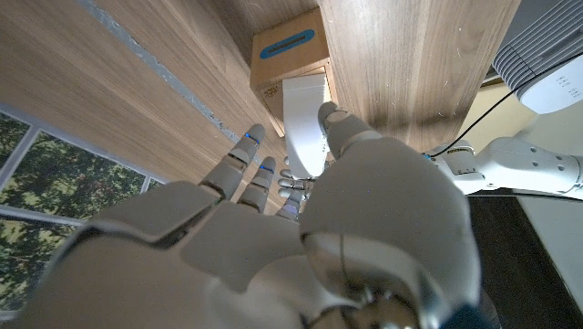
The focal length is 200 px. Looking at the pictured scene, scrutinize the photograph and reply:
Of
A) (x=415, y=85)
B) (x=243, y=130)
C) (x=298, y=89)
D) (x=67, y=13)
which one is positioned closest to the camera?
(x=298, y=89)

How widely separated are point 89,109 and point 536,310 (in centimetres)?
282.3

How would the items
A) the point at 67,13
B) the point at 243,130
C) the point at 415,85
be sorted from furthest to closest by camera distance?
the point at 243,130
the point at 415,85
the point at 67,13

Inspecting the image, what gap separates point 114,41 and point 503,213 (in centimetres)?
270.8

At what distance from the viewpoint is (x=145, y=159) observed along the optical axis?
47.9 cm

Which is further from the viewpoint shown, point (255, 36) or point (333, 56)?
point (333, 56)

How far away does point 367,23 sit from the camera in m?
0.261

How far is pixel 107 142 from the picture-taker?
423 mm

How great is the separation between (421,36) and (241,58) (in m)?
0.250

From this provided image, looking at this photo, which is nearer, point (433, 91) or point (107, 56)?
point (107, 56)

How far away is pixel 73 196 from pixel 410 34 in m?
0.623

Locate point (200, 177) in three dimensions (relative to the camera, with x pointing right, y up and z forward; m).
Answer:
(-0.264, -0.015, 0.573)

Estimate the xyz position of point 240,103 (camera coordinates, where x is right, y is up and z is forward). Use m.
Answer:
(-0.096, 0.111, 0.356)

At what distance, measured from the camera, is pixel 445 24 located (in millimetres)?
268

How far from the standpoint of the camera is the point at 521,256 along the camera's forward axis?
1738 millimetres

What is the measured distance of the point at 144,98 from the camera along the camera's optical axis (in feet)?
1.098

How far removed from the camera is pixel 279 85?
220 mm

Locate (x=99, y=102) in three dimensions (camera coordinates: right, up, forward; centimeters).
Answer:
(-32.2, 10.6, 33.5)

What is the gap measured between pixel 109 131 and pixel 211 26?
0.310m

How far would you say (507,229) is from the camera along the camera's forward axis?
5.961 ft

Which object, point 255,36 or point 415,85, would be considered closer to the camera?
point 255,36

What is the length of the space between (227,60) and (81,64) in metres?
0.199

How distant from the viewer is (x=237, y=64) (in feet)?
0.970
